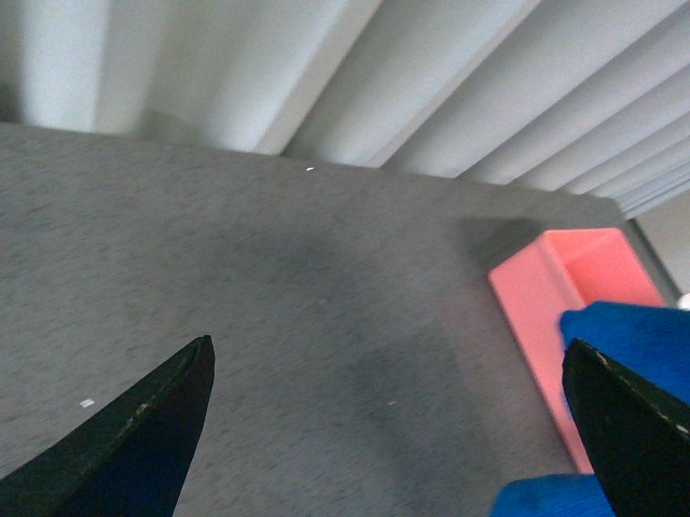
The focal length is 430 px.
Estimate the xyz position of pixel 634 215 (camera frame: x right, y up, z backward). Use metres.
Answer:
(0.737, 0.125, -1.084)

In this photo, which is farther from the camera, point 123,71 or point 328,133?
point 328,133

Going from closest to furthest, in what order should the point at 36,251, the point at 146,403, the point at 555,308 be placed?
the point at 146,403 < the point at 36,251 < the point at 555,308

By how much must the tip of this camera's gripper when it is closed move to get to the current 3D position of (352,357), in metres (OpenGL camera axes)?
(-0.002, -0.067, -0.311)

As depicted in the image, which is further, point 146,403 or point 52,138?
point 52,138

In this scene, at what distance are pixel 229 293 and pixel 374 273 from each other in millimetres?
174

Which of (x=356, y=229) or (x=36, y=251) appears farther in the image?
(x=356, y=229)

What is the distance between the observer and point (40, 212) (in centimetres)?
32.4

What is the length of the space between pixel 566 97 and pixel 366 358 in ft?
1.521

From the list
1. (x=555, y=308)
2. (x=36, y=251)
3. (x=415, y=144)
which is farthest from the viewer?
(x=415, y=144)

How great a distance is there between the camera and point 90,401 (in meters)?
0.282

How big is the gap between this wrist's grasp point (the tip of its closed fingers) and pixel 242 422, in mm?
262

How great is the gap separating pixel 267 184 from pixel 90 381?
10.13 inches

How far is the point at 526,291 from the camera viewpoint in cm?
56.2

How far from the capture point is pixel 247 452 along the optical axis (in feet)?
1.047

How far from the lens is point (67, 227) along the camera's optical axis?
329 mm

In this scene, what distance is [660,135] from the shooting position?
0.762m

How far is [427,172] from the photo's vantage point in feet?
2.138

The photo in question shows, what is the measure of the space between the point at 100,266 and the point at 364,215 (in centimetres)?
29.6

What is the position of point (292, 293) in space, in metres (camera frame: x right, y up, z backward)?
(-0.050, -0.027, -0.412)

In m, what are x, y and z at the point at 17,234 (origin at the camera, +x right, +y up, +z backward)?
(-0.236, 0.022, -0.308)

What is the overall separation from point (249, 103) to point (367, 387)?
295 mm

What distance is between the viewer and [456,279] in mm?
561

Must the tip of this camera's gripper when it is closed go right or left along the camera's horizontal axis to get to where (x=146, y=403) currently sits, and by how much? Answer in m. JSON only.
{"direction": "left", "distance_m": 0.043}

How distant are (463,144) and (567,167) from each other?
0.996 feet

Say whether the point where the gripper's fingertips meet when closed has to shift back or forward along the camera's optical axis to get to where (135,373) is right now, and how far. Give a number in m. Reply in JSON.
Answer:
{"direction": "forward", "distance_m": 0.203}

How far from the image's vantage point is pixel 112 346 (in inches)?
12.04
